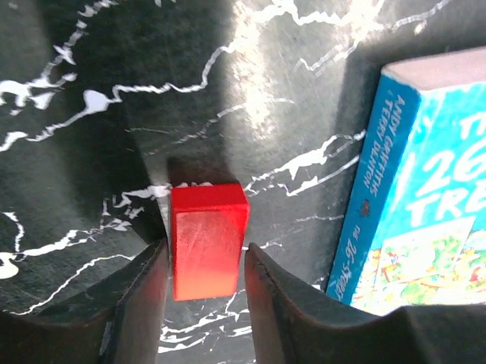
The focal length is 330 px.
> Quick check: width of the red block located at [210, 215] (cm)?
2.8 cm.
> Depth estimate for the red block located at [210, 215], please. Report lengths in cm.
12.2 cm.
